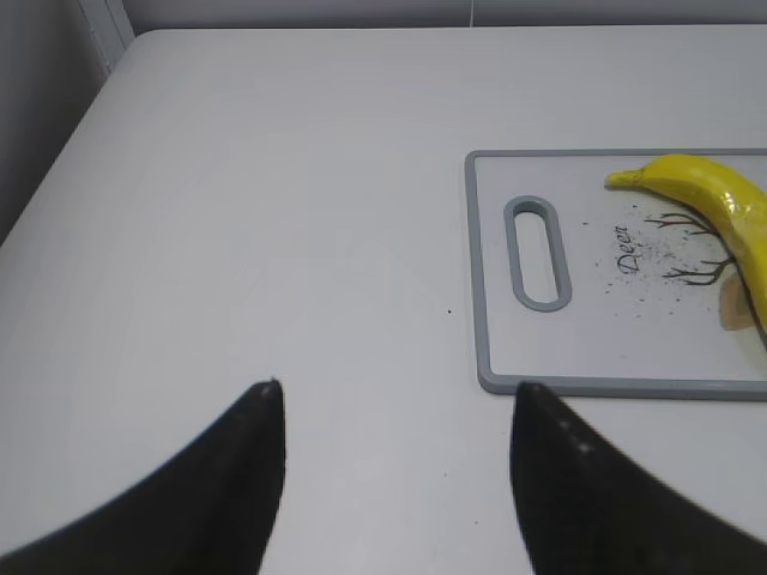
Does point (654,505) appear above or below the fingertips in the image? below
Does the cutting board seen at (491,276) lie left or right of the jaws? right
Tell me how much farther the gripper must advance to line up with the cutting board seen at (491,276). 29.4 cm
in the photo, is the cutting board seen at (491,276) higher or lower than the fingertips higher
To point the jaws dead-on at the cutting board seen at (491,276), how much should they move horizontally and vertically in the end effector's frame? right: 7.1 cm / down: 8.0 cm
